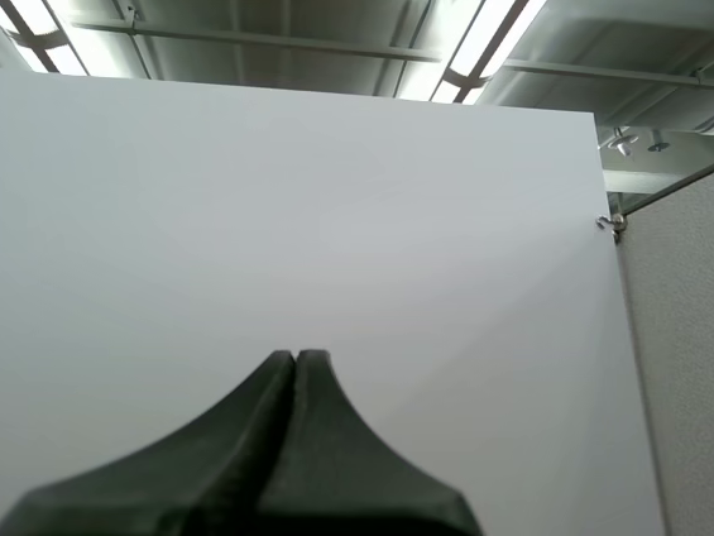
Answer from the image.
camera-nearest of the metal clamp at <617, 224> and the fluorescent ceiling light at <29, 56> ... the metal clamp
